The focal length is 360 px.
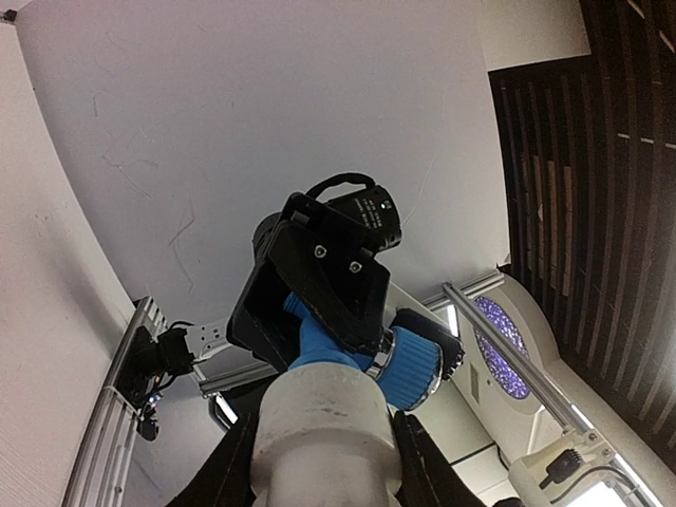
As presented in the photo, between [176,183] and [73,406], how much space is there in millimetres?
477

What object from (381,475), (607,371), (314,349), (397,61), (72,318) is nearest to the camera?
(381,475)

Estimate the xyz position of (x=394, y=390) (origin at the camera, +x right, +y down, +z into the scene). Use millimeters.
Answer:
(29, 64, 151)

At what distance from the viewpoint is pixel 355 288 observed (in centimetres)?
18.6

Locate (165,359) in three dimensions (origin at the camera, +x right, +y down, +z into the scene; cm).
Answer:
(-30.8, 21.1, 60.8)

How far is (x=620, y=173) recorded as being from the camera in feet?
4.556

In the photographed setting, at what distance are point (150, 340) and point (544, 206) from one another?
2456 millimetres

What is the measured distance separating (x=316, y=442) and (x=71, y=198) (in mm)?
766

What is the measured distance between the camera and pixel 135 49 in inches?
22.48

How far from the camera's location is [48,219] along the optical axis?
511 mm

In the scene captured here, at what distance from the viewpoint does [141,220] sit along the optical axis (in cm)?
70.9

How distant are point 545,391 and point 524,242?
7.844 ft

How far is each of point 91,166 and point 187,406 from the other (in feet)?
1.973

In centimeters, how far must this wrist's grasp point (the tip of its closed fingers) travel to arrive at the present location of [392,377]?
6.4

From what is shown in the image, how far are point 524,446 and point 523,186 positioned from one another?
284.3 cm

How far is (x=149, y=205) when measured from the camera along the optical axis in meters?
0.702

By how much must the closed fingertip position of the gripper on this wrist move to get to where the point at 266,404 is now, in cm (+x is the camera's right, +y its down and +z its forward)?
(-1.7, -0.9, -0.3)

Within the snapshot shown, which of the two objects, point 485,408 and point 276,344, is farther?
point 485,408

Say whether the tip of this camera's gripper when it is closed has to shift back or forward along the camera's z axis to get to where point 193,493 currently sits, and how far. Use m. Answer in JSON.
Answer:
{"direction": "back", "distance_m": 0.038}

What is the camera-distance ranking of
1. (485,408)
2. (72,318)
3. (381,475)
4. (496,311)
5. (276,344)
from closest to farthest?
1. (381,475)
2. (276,344)
3. (72,318)
4. (496,311)
5. (485,408)

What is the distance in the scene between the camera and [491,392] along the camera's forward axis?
3.724 meters

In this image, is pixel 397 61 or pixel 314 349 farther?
pixel 397 61

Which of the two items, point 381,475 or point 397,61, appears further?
point 397,61

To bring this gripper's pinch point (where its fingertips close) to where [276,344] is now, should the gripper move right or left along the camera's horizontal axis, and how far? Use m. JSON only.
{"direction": "left", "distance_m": 0.025}

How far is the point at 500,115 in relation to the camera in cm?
229.1

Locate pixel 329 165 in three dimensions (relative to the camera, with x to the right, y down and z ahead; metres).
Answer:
(0.000, -0.174, 0.750)

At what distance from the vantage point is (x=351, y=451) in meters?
0.072
